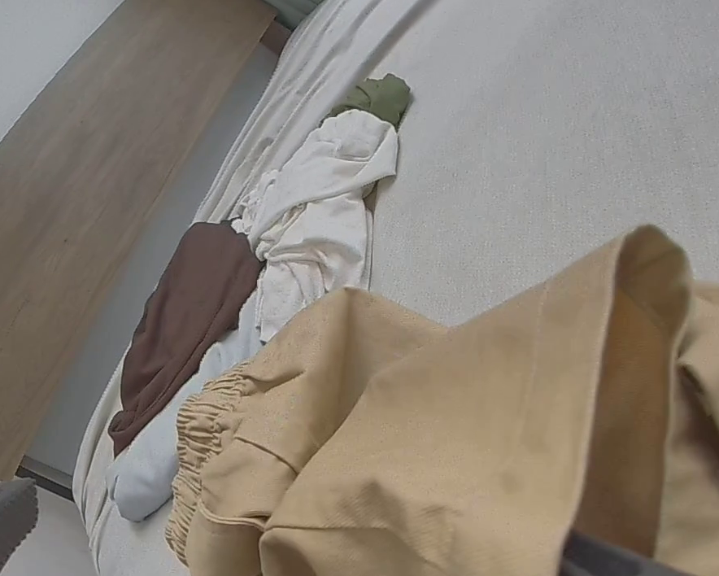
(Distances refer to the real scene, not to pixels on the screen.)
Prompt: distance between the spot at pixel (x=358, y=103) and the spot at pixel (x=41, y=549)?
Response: Approximately 42.0 inches.

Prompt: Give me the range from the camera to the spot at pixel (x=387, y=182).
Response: About 15.1 inches.

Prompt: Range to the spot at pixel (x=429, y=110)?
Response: The camera is 15.3 inches from the spot at pixel (x=429, y=110).

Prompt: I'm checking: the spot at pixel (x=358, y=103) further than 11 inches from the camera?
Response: Yep.

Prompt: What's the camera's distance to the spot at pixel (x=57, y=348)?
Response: 27.4 inches or so.

